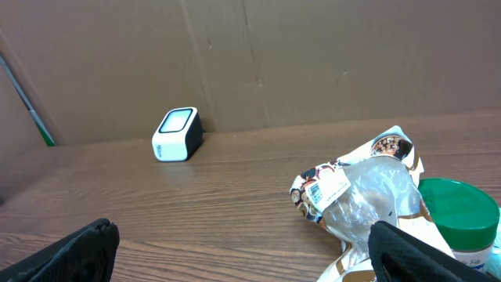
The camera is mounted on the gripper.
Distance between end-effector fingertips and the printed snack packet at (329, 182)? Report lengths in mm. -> 206
